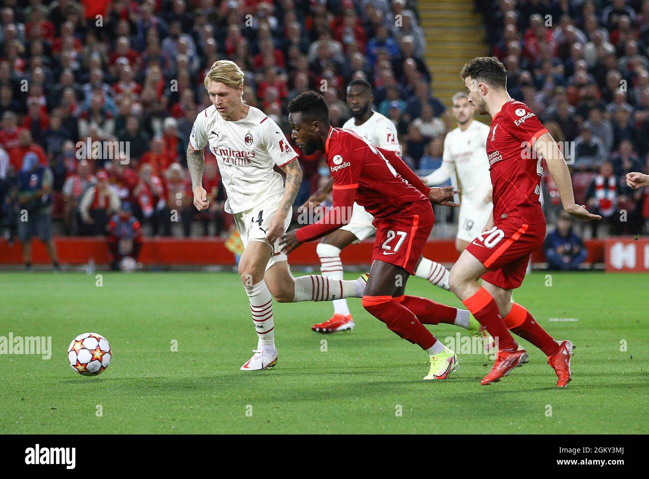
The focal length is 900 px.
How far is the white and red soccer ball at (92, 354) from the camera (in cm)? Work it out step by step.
Edge pixels: (67, 353), (111, 353)
Actual span ~ 30.9 cm
Span in the image = 111 - 67 = 44 px
Distance from the camera = focal length * actual span / span in the image = 900 * 30.9 / 44 = 632.0 cm
